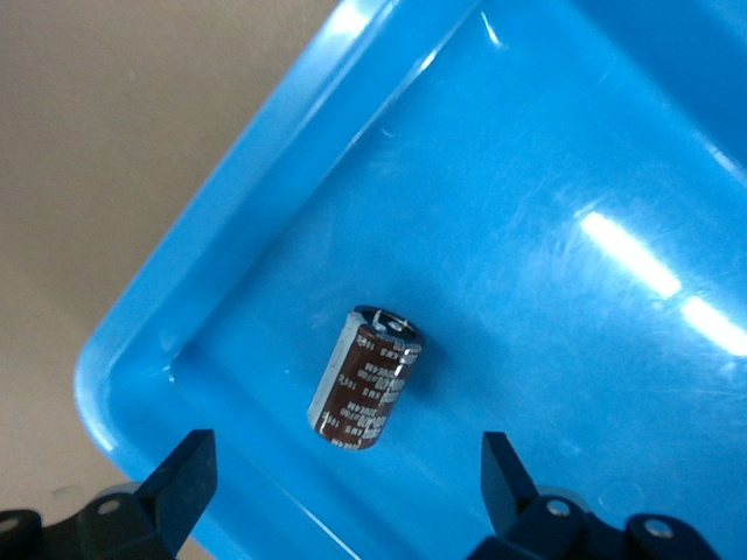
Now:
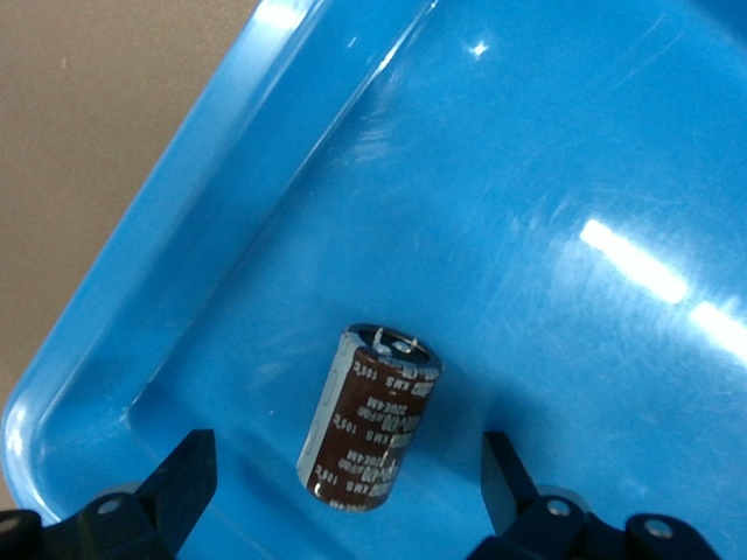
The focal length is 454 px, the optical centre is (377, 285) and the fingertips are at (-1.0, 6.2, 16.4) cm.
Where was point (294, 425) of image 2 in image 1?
[307, 377]
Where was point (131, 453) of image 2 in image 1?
[173, 395]
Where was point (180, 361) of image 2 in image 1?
[214, 324]
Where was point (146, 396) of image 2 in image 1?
[185, 351]
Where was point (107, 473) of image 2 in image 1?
[156, 409]
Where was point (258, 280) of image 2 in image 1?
[283, 263]
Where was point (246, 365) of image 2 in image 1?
[269, 329]
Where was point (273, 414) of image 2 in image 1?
[289, 369]
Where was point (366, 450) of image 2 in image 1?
[362, 402]
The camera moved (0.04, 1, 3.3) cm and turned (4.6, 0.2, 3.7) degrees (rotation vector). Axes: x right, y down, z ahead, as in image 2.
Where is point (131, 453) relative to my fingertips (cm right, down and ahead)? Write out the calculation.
Same point in image 1: (173, 395)
Lens distortion: small
With the camera's turn undone = (173, 395) rotated by (-4.6, -0.2, -3.7) degrees = (175, 448)
Disparity in x = 175 - 131 = 44 px
Pixels from centre = 175 - 377 = -202 px
Depth = (focal length · move right - pixels from centre · move ahead) / disparity = (454 · 0.04 - (-202) · 3.3) / 44 = (18.16 - (-666.6)) / 44 = 684.76 / 44 = 15.6 cm
Right of the camera ≈ -8.6 cm
Down from the camera ≈ 5.9 cm
From the fingertips = (right, down, depth) - fingertips = (-8.6, 5.9, 15.6) - (-1.0, 6.2, 16.4) = (-7.6, -0.3, -0.8) cm
Would the fingertips close on that exact spot? no
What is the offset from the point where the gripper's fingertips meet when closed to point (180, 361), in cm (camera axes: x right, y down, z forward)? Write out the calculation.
Same point in image 1: (214, 324)
Lens distortion: small
With the camera's turn undone = (214, 324) rotated by (-4.6, -0.2, -3.7) degrees = (214, 372)
Disparity in x = 214 - 180 = 34 px
Pixels from centre = 214 - 377 = -163 px
Depth = (focal length · move right - pixels from centre · move ahead) / disparity = (454 · 0.04 - (-163) · 3.3) / 34 = (18.16 - (-537.9)) / 34 = 556.06 / 34 = 16.4 cm
Right of the camera = (x - centre x) · depth / focal length = (180 - 377) · 16.4 / 454 = -7.1 cm
Down from the camera = (y - centre y) · depth / focal length = (361 - 285) · 16.4 / 454 = 2.7 cm
From the fingertips = (right, down, depth) - fingertips = (-7.1, 2.7, 16.4) - (-1.0, 6.2, 16.4) = (-6.1, -3.5, 0.0) cm
Would the fingertips close on that exact spot? no
